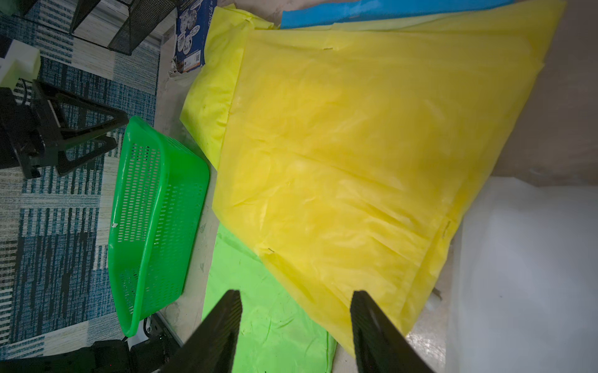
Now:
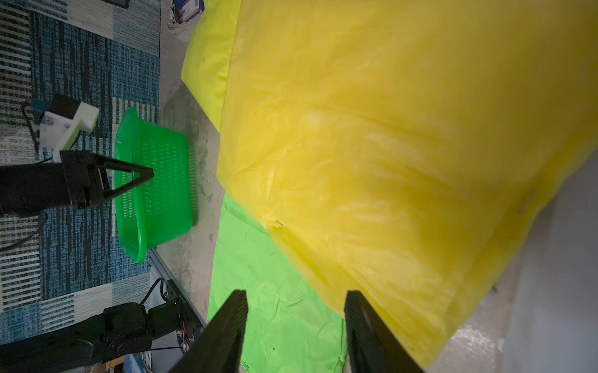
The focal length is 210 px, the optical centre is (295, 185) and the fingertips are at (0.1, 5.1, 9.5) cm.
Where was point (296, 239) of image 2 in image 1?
[286, 264]
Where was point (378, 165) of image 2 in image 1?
[349, 203]
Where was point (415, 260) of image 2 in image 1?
[378, 275]
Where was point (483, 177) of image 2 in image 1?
[417, 213]
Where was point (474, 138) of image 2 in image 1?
[410, 187]
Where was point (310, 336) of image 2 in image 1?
[300, 354]
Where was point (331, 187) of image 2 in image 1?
[314, 220]
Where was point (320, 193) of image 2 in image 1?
[306, 224]
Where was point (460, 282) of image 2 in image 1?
[408, 290]
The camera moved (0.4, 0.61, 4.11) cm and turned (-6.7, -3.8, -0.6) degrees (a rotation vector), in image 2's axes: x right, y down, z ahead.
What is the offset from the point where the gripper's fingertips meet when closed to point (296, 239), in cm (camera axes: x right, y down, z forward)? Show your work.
Match in image 1: (286, 264)
Lens distortion: small
With the camera's turn undone = (286, 264) rotated by (6.7, 3.8, 0.6) degrees = (299, 237)
Shift in x = 299 − 296 = 3 px, too small to triangulate
Depth ≈ 19.2 cm
Right of the camera ≈ 0.1 cm
Down from the camera ≈ 4.7 cm
Offset = (right, down, depth) − fingertips = (0.1, 4.7, 19.2) − (0.1, 5.1, 9.5) = (0.0, -0.4, 9.7) cm
Between the fingers? no
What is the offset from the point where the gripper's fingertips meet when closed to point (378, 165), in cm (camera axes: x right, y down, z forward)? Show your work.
Match in image 1: (349, 203)
Lens distortion: small, but non-square pixels can throw off triangulation
Depth ≈ 13.2 cm
Right of the camera = (x − centre x) × depth ÷ focal length = (378 − 295) × 13.2 ÷ 210 = 5.2 cm
Down from the camera = (y − centre y) × depth ÷ focal length = (165 − 185) × 13.2 ÷ 210 = -1.3 cm
Offset = (right, down, depth) − fingertips = (5.2, -1.3, 13.2) − (0.1, 5.1, 9.5) = (5.1, -6.4, 3.7) cm
Between the fingers? no
